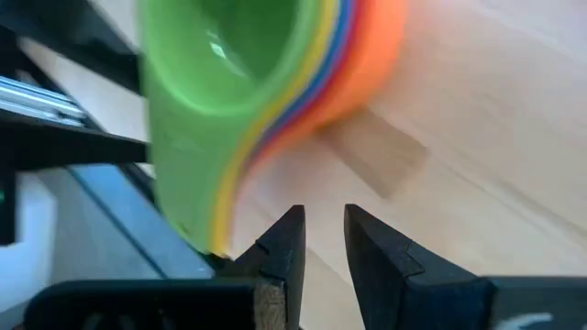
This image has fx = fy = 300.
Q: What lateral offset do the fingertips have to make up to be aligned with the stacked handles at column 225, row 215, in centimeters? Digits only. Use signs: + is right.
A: -3.9
